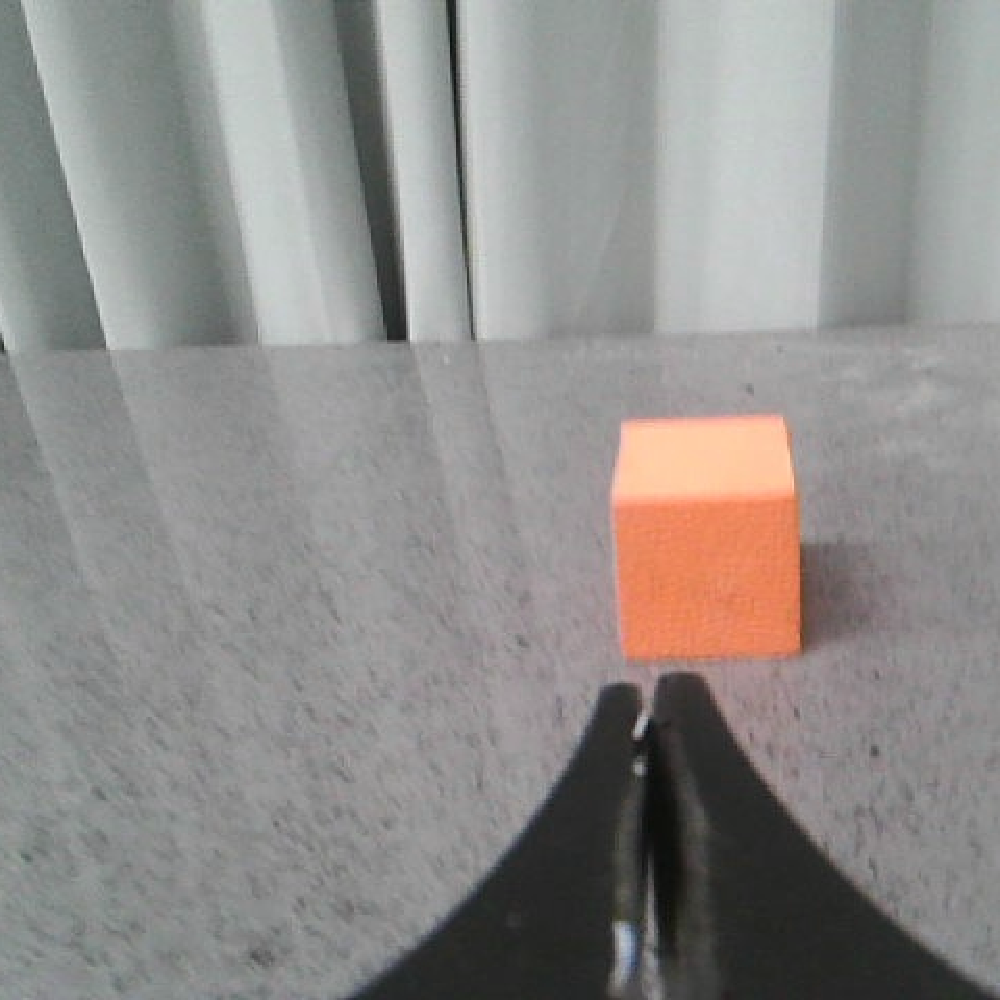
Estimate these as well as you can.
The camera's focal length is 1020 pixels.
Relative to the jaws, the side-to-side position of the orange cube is 1.5 centimetres to the right.
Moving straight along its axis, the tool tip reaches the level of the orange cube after 19.8 centimetres.
